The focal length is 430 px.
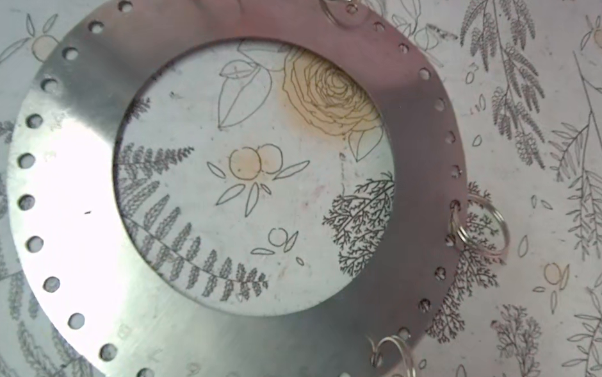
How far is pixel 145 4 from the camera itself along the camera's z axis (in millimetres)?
152

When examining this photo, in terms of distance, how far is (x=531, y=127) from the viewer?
16.7 centimetres

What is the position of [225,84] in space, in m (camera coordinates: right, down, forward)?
(-0.024, -0.031, 0.149)

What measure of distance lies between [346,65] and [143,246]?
0.088m

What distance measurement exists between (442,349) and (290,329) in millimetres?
50

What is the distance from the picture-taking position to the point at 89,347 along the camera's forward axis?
11.4cm

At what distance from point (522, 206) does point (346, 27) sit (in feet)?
0.290

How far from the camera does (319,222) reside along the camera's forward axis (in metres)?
0.138

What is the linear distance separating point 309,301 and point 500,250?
71 mm

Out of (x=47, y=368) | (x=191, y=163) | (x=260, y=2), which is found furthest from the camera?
(x=260, y=2)

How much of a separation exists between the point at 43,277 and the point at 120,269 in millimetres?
19

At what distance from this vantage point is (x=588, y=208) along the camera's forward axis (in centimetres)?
15.9

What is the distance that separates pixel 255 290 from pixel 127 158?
0.174 ft

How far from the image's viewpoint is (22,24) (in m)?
0.143

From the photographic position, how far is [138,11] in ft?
0.495

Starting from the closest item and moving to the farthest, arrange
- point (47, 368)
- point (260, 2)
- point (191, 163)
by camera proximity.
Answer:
point (47, 368) → point (191, 163) → point (260, 2)

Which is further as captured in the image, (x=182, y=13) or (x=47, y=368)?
(x=182, y=13)

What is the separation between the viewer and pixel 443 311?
13.5cm

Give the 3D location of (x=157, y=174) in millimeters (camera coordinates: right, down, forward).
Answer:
(-42, -3, 134)

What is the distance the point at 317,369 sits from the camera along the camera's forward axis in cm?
12.1

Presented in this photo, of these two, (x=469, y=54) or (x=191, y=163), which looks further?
(x=469, y=54)

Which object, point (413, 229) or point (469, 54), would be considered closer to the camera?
point (413, 229)

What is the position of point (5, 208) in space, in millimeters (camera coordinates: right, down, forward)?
(-80, 6, 123)
